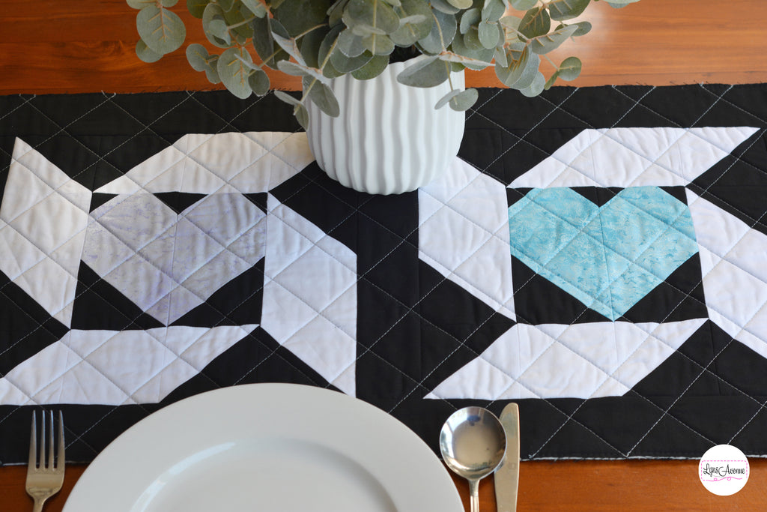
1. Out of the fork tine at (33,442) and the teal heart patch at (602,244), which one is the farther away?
teal heart patch
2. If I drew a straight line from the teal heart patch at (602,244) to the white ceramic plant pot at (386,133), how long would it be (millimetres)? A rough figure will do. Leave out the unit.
192
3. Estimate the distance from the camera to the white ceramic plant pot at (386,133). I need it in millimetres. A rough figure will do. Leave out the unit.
768
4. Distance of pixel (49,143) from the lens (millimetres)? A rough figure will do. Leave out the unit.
877
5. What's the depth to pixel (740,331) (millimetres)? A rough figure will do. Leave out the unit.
769
